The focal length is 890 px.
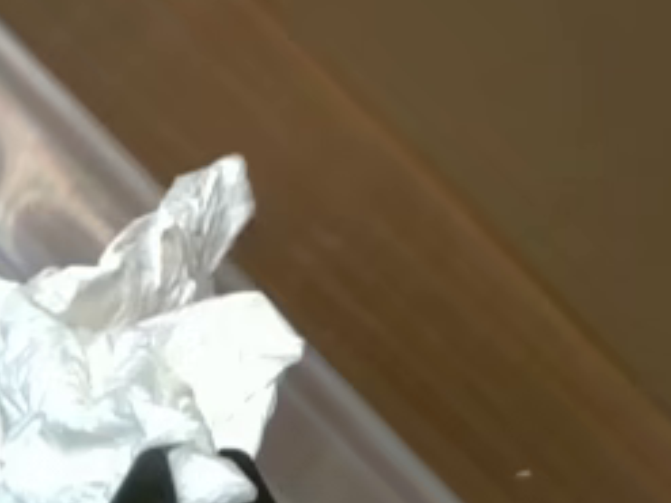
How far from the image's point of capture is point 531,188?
41.6 cm

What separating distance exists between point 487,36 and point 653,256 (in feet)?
0.392

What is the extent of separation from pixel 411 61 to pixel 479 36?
39 mm

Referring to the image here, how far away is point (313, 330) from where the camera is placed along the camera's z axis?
0.378 meters

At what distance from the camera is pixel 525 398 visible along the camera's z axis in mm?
420

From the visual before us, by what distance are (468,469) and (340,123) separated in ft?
0.541

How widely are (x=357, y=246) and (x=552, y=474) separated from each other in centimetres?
13.0

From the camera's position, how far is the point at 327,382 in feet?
0.835

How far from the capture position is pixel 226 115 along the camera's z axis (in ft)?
1.297

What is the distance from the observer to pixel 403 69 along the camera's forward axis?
411 mm

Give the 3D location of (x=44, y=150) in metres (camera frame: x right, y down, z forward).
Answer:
(-0.089, -0.031, 0.260)

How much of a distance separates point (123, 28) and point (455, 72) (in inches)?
5.87

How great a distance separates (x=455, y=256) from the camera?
1.413 ft

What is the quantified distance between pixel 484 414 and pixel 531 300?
0.220ft

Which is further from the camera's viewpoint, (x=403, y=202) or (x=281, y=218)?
(x=403, y=202)

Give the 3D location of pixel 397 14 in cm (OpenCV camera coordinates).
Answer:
(2.6, -10.5, 39.1)

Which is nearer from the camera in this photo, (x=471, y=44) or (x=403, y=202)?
(x=471, y=44)

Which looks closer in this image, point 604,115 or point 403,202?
point 604,115

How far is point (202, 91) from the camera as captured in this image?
15.52 inches

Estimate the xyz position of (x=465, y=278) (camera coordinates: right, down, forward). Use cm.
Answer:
(5.9, 1.2, 42.9)

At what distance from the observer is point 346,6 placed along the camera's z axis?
40.4 centimetres
